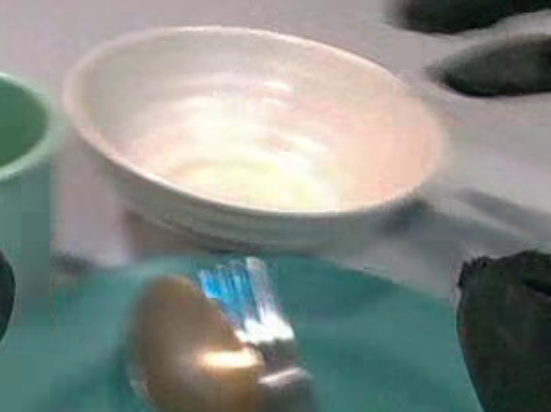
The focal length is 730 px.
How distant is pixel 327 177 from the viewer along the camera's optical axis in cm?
36.0

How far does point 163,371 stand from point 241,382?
25 millimetres

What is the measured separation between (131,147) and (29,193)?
117 mm

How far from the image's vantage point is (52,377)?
23.1 centimetres

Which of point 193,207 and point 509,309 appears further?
point 193,207

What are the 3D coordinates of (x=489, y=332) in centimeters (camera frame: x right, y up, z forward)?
(2.7, -1.6, 9.7)

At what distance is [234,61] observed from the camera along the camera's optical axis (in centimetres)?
37.1

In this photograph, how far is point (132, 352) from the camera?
0.782ft

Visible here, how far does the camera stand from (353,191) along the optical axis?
347 millimetres

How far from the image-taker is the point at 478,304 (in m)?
0.100

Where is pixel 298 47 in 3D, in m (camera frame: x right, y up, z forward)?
(0.010, 0.079, 0.368)

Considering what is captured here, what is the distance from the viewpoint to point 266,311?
0.265 meters

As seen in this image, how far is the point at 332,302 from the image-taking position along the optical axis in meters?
0.275

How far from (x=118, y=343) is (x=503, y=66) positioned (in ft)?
0.680

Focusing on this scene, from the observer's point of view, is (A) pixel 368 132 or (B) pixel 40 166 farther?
(A) pixel 368 132

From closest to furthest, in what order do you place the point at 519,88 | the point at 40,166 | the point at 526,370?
the point at 526,370, the point at 40,166, the point at 519,88

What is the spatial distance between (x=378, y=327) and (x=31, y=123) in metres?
0.148

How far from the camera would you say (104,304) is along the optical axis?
9.98 inches

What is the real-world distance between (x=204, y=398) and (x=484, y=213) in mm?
222

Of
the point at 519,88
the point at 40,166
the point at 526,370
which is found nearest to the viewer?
the point at 526,370

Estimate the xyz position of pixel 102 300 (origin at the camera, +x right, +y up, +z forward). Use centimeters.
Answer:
(-6.2, -3.4, 25.4)

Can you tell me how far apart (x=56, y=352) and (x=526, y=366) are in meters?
0.181
